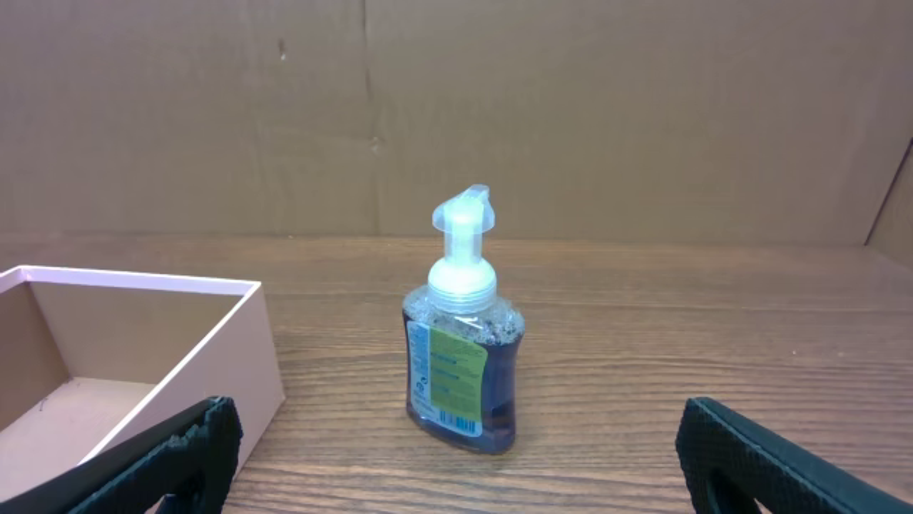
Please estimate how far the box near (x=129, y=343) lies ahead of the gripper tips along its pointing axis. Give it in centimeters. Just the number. 21.5
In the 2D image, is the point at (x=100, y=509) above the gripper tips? no
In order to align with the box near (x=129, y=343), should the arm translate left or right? left
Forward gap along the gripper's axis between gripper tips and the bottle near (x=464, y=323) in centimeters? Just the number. 16.3
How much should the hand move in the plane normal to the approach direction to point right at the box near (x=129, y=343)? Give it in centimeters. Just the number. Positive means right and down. (-24.6, 13.4)
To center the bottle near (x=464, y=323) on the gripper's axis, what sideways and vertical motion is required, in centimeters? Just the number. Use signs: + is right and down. (0.6, 8.0)
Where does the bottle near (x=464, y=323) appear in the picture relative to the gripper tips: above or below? above
